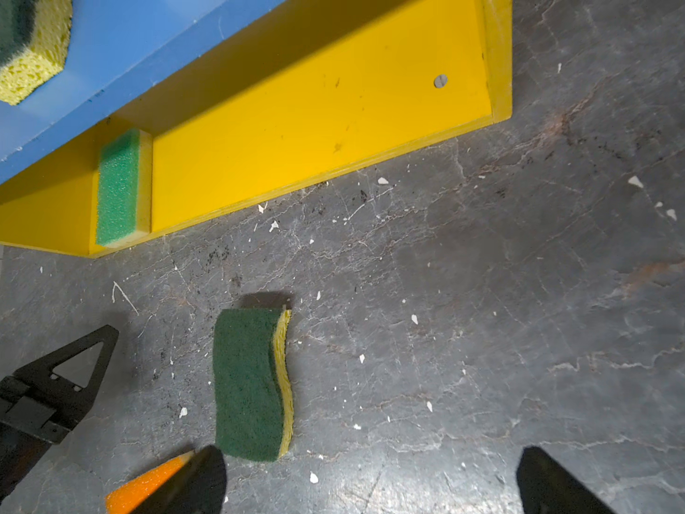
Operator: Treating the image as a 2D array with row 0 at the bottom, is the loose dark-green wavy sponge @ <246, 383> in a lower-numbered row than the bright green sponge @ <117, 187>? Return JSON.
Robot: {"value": "yes"}
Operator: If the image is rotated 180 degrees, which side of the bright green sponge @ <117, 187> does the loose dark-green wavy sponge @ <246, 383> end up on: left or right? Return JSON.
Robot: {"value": "left"}
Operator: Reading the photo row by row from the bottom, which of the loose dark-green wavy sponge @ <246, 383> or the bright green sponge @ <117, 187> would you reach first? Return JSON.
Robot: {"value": "the loose dark-green wavy sponge"}
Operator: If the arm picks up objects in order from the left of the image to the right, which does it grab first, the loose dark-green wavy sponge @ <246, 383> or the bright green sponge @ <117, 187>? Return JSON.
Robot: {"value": "the bright green sponge"}
